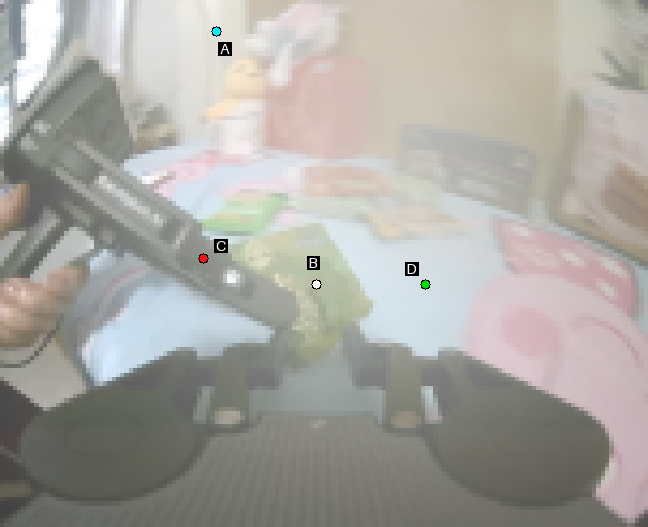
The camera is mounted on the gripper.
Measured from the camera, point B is 15.1 cm away.
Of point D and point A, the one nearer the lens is point D.
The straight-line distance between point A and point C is 93.1 cm.
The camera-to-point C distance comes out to 11.5 cm.
